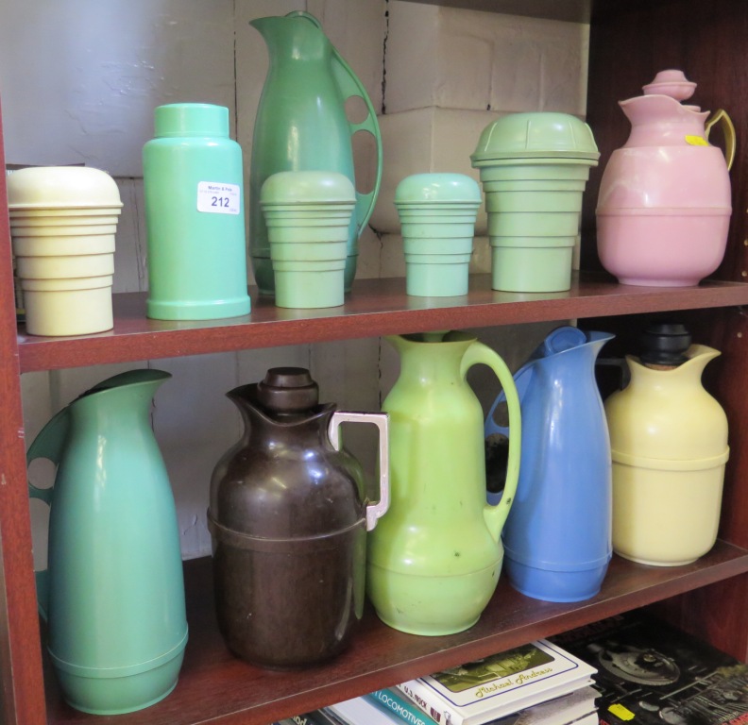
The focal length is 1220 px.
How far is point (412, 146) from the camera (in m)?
1.507
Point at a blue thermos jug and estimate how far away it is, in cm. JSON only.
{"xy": [560, 473], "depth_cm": 133.0}
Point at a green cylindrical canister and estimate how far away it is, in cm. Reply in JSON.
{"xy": [194, 216], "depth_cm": 109.5}
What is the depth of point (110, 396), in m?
1.105
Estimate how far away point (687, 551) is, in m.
1.436
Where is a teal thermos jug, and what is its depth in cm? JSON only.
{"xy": [112, 551], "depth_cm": 110.5}
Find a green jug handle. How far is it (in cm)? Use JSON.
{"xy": [367, 124], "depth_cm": 131.2}
